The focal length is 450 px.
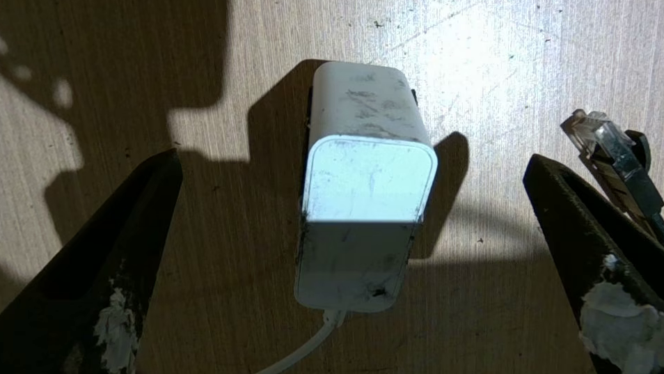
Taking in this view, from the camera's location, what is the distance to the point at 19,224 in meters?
0.16

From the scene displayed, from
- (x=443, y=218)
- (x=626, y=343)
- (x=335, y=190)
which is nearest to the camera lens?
(x=626, y=343)

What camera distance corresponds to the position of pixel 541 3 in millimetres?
149

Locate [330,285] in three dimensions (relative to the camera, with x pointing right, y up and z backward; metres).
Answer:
(-0.001, -0.025, -0.115)

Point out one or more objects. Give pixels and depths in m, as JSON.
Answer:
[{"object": "white cube-shaped adapter", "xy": [365, 187], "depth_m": 0.103}]

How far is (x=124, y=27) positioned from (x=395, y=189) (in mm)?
103

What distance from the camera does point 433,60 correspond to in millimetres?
150

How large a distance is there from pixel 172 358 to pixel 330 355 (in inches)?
2.58

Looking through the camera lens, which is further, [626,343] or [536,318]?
[536,318]

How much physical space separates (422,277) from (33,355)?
0.463 feet

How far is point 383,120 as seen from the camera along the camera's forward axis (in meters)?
0.11

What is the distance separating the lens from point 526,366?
0.667 feet

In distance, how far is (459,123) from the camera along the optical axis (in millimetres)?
159

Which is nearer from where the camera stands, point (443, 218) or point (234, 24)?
point (234, 24)

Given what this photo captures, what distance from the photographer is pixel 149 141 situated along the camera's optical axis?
15.3 centimetres

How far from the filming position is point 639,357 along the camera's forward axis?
0.262ft

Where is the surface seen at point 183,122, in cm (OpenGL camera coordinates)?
(-5.1, 2.2, -15.2)

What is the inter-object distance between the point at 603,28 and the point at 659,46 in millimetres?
20
